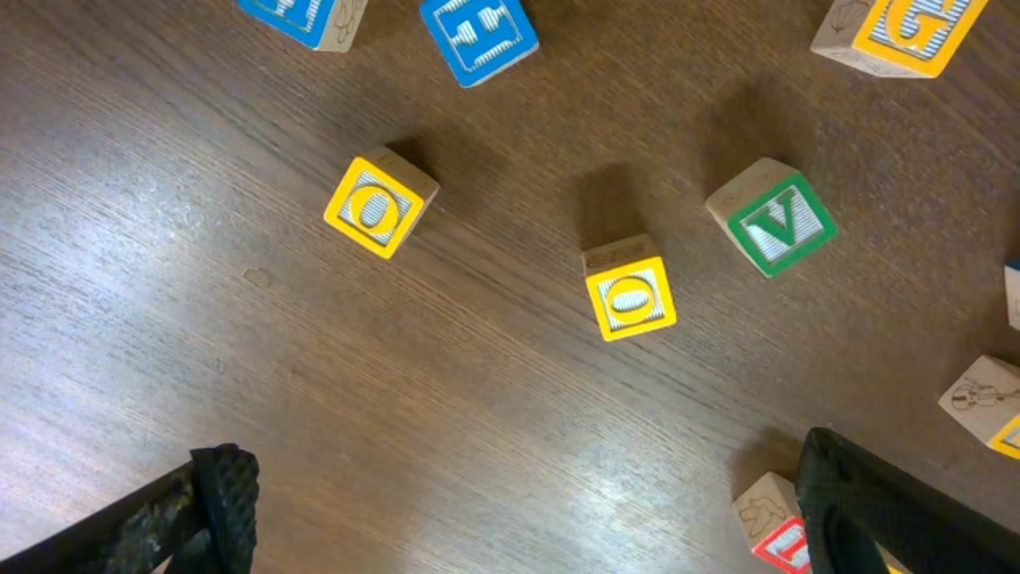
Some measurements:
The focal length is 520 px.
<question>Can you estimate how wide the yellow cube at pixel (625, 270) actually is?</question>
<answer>3.0 centimeters.</answer>
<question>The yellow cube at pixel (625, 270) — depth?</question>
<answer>19.9 centimeters.</answer>
